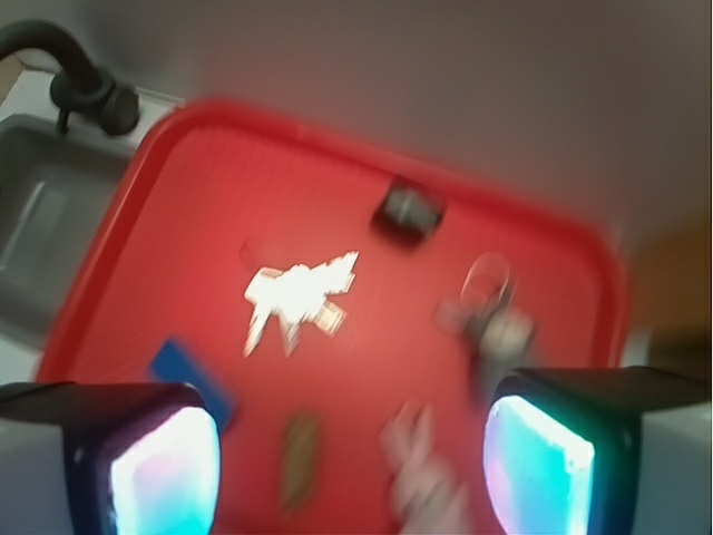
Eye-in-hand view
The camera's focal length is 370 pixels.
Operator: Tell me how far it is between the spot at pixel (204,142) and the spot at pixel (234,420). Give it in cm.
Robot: The distance is about 22.8 cm.
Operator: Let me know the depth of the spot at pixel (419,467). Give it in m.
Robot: The camera is 0.253 m from the spot at pixel (419,467).
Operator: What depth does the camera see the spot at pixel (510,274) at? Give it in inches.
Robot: Its depth is about 12.1 in.
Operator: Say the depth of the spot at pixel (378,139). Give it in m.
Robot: That's 0.313 m.
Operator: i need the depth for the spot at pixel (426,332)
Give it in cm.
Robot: Looks like 29.2 cm.
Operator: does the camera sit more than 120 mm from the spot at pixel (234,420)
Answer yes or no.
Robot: yes
